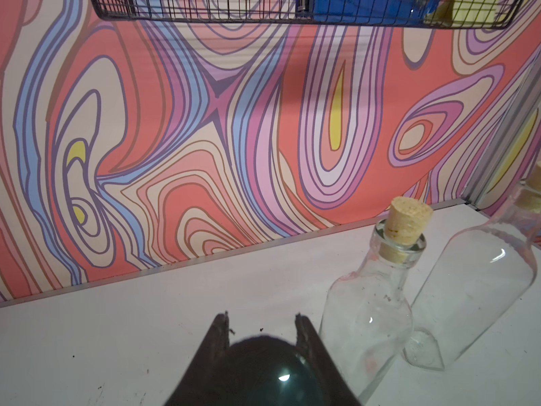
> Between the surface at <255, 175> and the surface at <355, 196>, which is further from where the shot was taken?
surface at <355, 196>
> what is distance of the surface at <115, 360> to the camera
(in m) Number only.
0.322
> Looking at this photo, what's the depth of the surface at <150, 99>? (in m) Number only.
0.329
